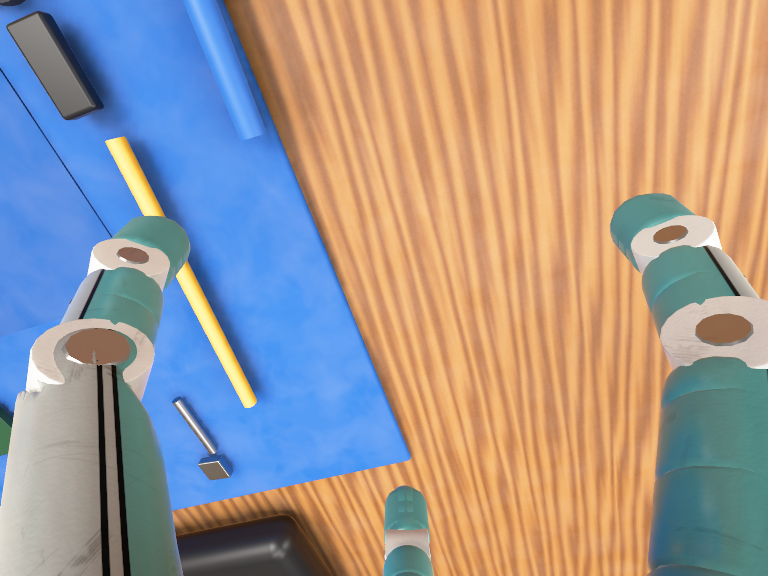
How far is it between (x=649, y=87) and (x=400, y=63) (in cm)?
18.6

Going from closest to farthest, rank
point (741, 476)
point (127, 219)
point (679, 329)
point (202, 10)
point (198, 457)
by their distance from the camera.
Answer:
point (741, 476) → point (679, 329) → point (202, 10) → point (127, 219) → point (198, 457)

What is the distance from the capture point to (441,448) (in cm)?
45.7

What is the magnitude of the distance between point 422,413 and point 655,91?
1.178 feet

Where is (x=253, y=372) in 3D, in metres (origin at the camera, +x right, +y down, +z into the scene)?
(-0.134, 0.087, 0.396)

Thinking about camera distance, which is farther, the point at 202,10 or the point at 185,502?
the point at 185,502

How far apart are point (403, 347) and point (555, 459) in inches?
9.71

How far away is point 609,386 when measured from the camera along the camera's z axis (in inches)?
16.25

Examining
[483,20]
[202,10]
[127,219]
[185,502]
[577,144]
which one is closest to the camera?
[202,10]

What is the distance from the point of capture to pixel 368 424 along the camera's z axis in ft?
1.402

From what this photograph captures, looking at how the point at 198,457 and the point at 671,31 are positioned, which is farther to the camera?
the point at 198,457

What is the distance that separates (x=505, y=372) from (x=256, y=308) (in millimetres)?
261

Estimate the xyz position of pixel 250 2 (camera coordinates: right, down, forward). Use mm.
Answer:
(-92, -197, 266)

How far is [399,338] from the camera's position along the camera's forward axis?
0.388 meters

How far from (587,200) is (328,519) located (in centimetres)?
49.7

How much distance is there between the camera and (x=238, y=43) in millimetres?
270

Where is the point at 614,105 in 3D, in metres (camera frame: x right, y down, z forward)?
(0.175, -0.138, 0.292)

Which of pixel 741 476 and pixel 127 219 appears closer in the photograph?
pixel 741 476

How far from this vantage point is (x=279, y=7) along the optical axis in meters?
0.267

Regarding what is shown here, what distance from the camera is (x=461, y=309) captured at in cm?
37.2

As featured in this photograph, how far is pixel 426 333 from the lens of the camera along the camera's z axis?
38.5 cm

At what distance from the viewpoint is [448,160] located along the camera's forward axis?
1.020ft

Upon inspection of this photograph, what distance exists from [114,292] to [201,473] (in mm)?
475
